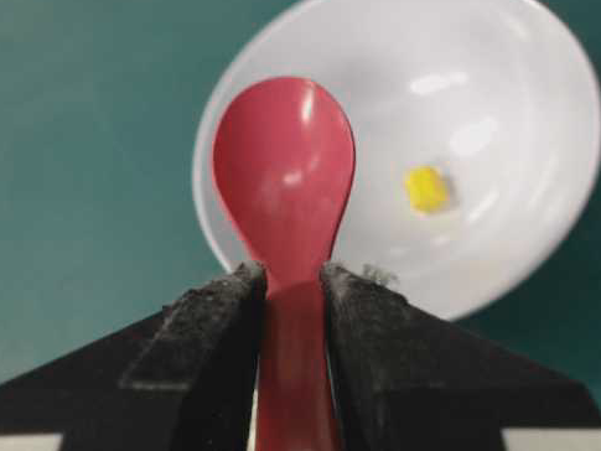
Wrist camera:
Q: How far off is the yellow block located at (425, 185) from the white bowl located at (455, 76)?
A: ~5.2 centimetres.
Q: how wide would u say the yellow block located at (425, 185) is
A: ~1.7 centimetres.
